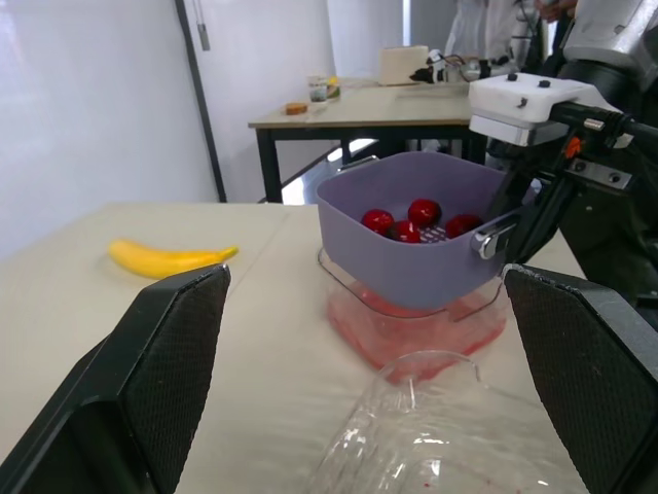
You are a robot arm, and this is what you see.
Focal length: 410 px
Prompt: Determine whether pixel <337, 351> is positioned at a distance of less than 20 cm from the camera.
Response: no

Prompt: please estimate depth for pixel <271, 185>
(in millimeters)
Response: I'd estimate 1256 mm.

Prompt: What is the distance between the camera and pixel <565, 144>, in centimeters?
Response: I'd estimate 22.4 cm.

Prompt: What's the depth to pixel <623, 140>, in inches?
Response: It's about 8.3 in away.

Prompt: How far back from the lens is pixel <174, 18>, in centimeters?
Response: Estimated at 105.4 cm.

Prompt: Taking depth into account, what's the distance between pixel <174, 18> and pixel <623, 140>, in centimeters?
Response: That's roughly 115.1 cm.

